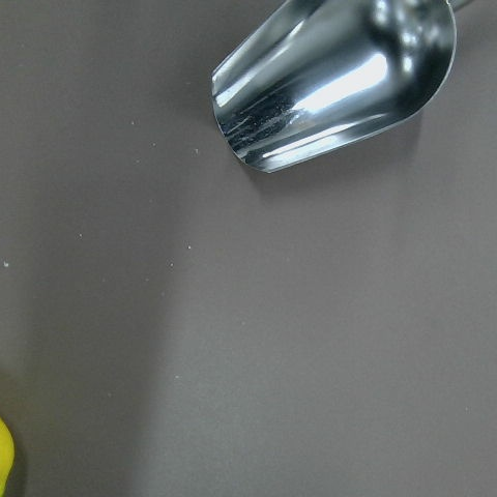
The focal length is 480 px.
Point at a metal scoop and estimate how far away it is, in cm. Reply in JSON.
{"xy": [330, 72], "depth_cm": 28.7}
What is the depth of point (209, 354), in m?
0.322
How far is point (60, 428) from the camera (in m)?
0.321
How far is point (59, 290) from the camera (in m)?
0.315
